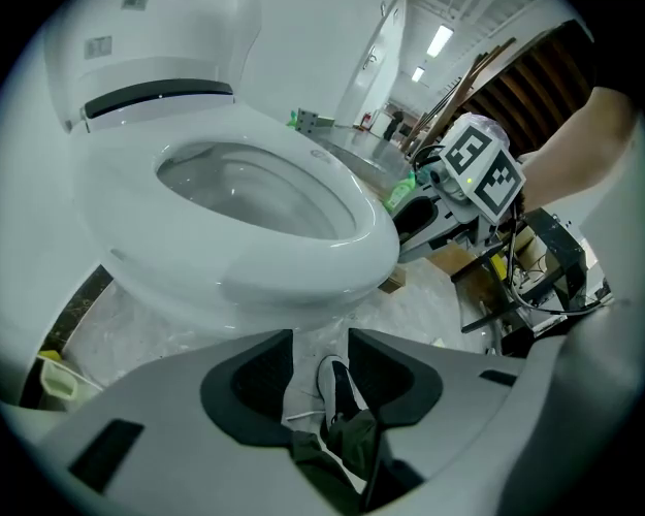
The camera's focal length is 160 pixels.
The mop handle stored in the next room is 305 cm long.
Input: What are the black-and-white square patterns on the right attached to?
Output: The square patterns are on a white block-shaped piece next to a person's arm.
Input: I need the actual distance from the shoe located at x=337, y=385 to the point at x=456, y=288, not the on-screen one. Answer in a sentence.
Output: The shoe located at x=337, y=385 and the point at x=456, y=288 sit about 54.5 inches from each other.
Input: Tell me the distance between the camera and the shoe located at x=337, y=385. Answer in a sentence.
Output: The shoe located at x=337, y=385 lies at roughly 16.4 inches from the camera.
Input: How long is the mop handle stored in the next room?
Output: 305 cm
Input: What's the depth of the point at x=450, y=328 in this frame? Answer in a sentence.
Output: From the viewpoint of this photo, the point at x=450, y=328 is 33.2 inches away.
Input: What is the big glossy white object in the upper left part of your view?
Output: It is a toilet.
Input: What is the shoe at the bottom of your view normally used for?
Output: It is worn to cover and protect a person's foot.
